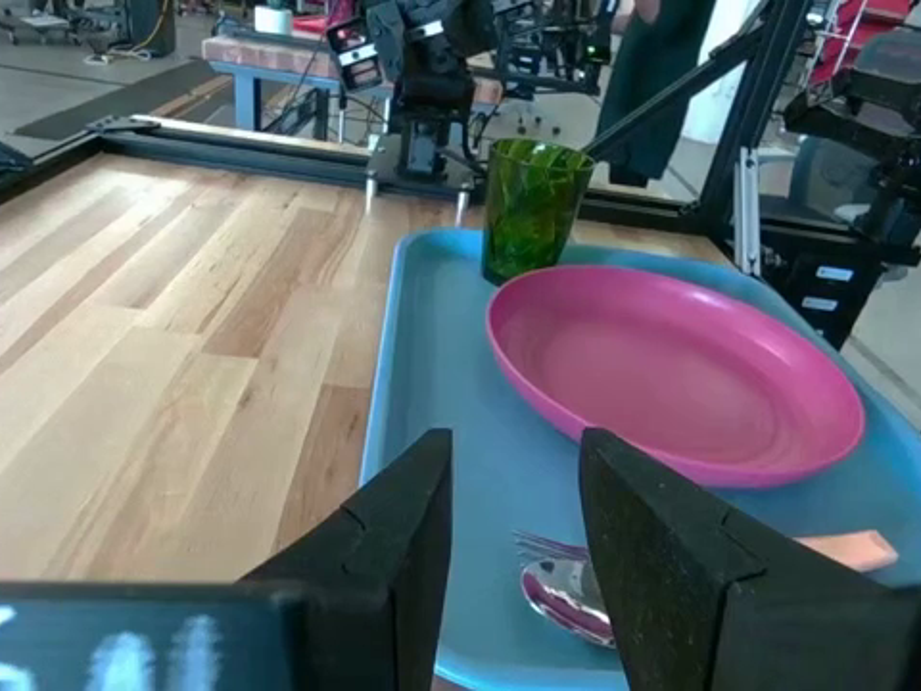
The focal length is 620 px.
Prompt: How far do I need to slide sideways to line up with the tray @ 895,490?
A. 25.2 cm right B. 25.2 cm left
Response: A

Prompt: How far do I need to slide sideways to line up with the cup @ 542,171?
A. 4.8 cm left B. 4.8 cm right
Response: B

Prompt: How far do I need to slide sideways to line up with the plate @ 639,356?
A. 11.9 cm right B. 11.9 cm left
Response: A

Prompt: Up or down in my own frame, to aim at the cup @ 542,171?
A. down B. up
Response: B

Prompt: Determine if the end effector, advanced 60 cm along its pointing direction, would still be short of the cup @ 542,171.
A. No B. Yes
Response: A

Prompt: Looking down the gripper's axis, how far ahead of the tips is the tray @ 895,490?
A. 23.0 cm B. 50.6 cm C. 34.1 cm
Response: A

